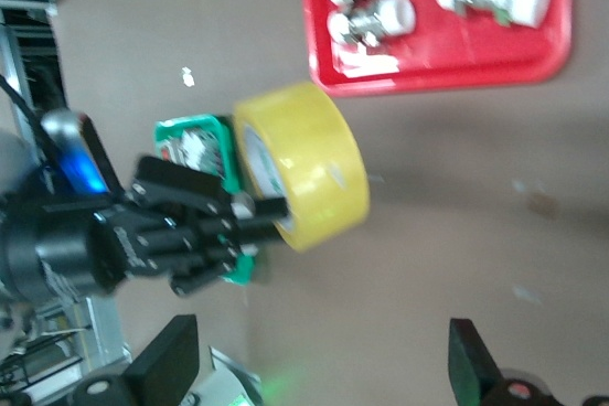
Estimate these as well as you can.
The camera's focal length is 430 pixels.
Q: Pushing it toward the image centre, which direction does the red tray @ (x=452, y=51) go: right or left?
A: Left
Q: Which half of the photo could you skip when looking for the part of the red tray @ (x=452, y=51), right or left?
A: Left
